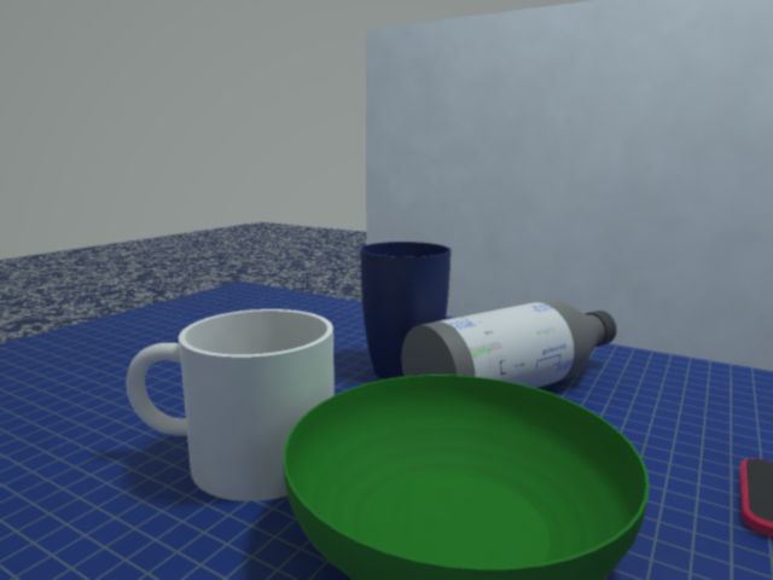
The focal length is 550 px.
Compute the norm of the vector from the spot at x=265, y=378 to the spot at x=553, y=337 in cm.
About 22.3 cm
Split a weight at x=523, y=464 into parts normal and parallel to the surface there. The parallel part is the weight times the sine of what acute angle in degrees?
About 33°
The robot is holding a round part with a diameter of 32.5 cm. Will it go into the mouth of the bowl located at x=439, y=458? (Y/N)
N
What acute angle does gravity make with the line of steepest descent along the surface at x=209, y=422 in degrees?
About 0°
